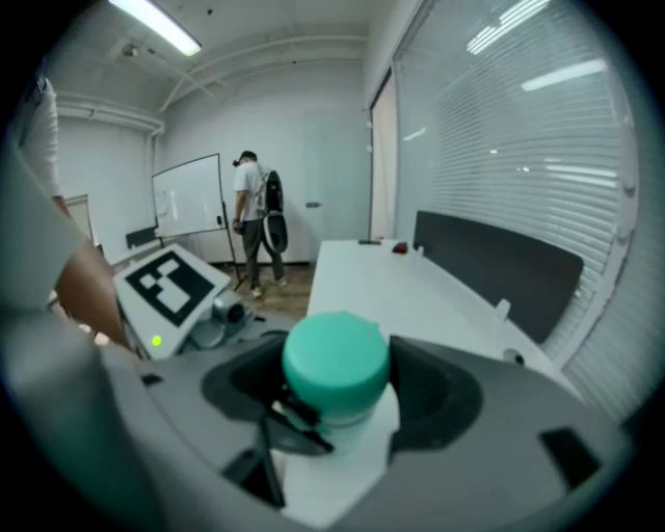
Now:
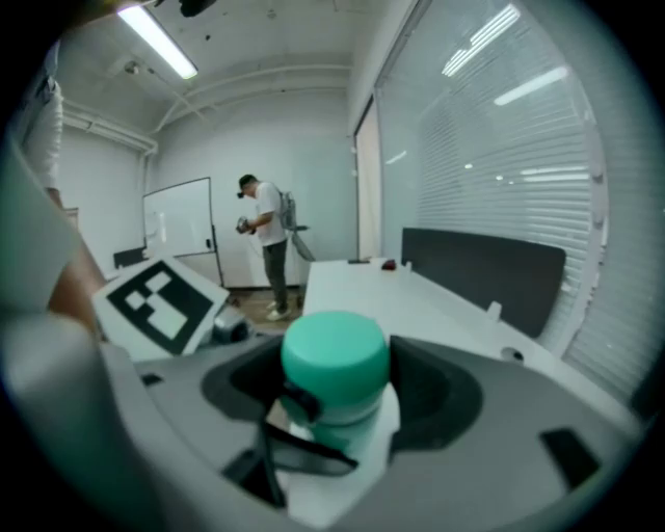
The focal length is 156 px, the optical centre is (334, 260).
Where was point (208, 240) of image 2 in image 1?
[219, 217]
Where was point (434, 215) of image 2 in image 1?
[451, 200]
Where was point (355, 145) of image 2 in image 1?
[371, 120]
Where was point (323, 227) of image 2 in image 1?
[335, 203]
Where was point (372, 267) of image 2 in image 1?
[383, 249]
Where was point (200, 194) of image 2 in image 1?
[209, 171]
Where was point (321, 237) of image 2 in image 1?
[332, 214]
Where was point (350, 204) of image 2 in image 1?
[364, 181]
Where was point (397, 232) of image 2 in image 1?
[411, 212]
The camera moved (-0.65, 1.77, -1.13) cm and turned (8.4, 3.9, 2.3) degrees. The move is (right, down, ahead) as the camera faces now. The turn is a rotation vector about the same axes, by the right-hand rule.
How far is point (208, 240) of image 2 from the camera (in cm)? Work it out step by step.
Match in image 1: (219, 217)
Lens distortion: too large to triangulate
Depth by eye ≈ 162.4 cm
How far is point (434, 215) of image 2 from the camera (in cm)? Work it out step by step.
Match in image 1: (451, 200)
Lens distortion: too large to triangulate
Depth by eye ≈ 67.9 cm
